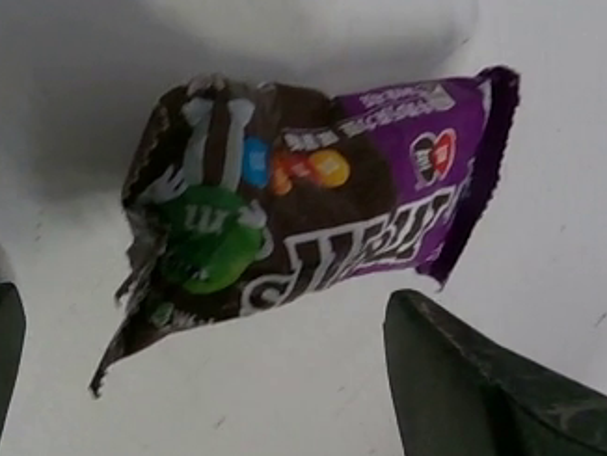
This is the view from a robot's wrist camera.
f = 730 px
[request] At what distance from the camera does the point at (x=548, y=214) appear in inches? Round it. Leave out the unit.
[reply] 11
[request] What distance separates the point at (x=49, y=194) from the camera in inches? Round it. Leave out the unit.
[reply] 5
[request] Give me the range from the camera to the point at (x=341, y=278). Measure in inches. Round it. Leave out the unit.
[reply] 6
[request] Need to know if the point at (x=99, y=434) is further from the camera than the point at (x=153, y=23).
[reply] yes
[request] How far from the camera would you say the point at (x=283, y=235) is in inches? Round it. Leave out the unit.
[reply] 5
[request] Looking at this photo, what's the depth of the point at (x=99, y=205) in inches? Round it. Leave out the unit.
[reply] 6
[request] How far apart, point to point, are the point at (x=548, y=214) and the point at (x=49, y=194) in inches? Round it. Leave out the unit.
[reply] 8
